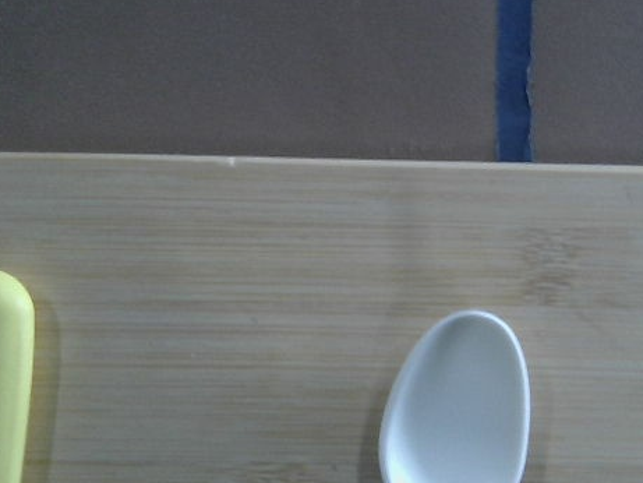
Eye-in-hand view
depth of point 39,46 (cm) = 17.8
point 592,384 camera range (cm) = 15.0
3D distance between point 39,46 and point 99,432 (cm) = 10.1
